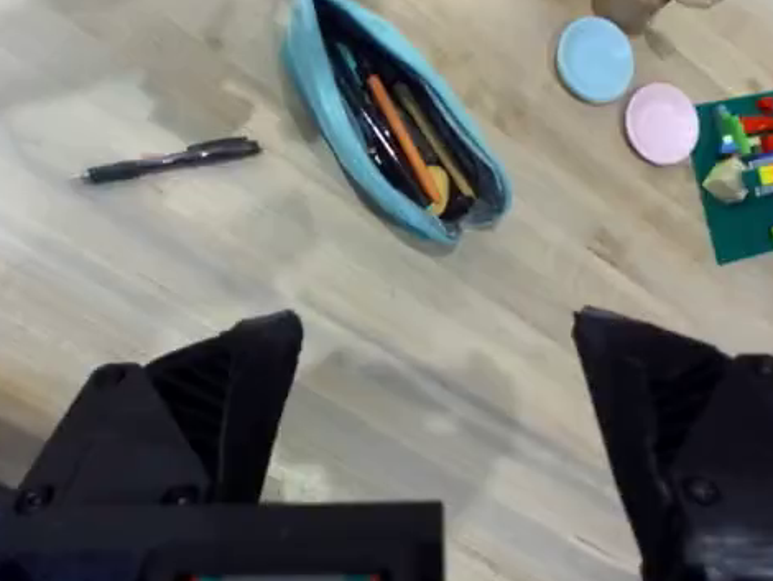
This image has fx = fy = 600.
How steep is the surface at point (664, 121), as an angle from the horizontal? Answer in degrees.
4

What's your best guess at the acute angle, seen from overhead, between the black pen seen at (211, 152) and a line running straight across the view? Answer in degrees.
14

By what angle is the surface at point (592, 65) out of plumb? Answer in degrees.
87

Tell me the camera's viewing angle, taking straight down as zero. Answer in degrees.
10

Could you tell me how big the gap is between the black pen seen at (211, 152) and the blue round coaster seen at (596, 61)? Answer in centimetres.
28.0

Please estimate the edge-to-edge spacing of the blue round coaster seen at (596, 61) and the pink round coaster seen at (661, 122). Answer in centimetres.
1.4

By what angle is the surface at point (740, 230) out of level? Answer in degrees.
2

